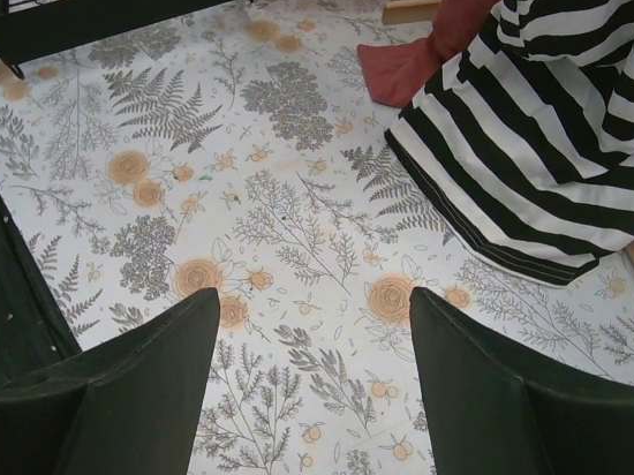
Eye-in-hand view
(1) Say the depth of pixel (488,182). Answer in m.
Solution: 0.426 meters
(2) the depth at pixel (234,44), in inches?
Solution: 21.1 inches
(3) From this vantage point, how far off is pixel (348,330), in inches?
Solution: 15.0 inches
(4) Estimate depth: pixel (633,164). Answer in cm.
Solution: 39.0 centimeters
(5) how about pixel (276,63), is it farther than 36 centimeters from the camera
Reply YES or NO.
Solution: YES
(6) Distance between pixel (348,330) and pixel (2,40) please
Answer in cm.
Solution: 44.6 centimeters
